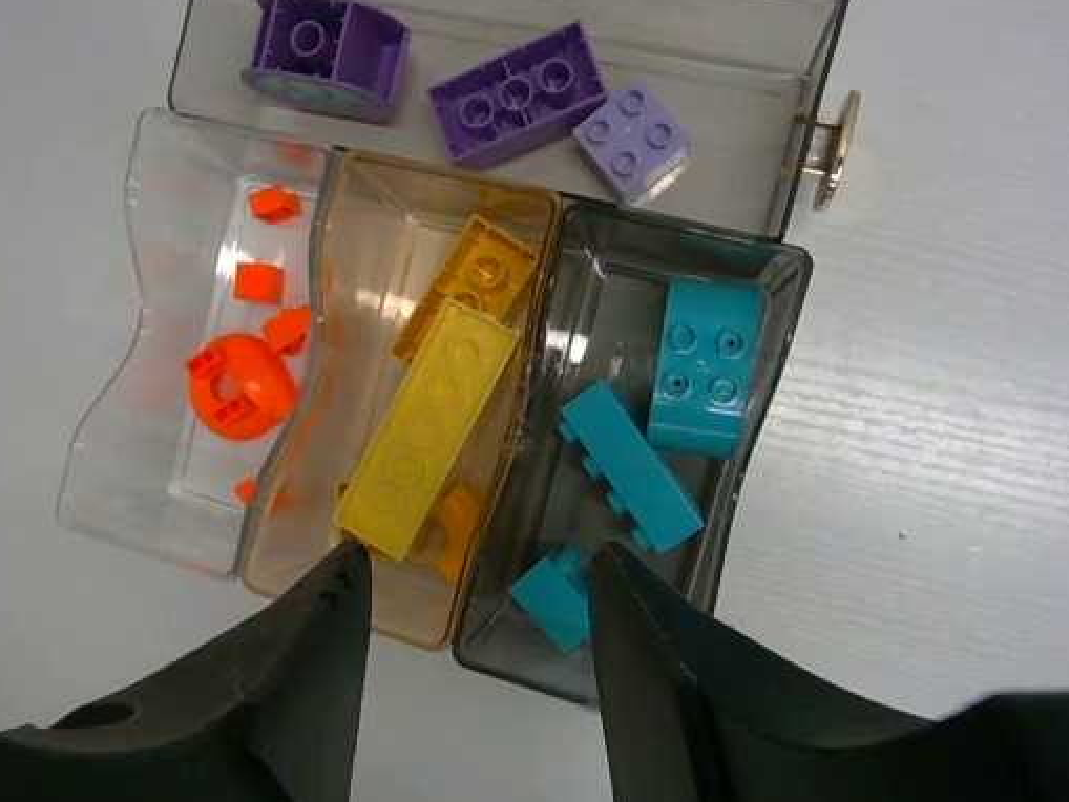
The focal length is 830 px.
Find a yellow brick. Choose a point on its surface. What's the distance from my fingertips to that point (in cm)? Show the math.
Where the fingertips would meet: at (477, 561), depth ≈ 14.9 cm
Yellow brick: at (463, 357), depth ≈ 30.8 cm
Forward = object depth - fingertip depth = 30.8 - 14.9 = 15.9 cm
Right of the fingertips ≈ -0.8 cm
Down from the fingertips ≈ -5.1 cm
Straight-line distance = sqrt(forward^2 + right^2 + down^2) = sqrt(15.9^2 + (-0.8)^2 + (-5.1)^2) = 16.7 cm
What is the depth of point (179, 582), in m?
0.371
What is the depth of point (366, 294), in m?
0.330
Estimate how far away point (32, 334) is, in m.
0.385
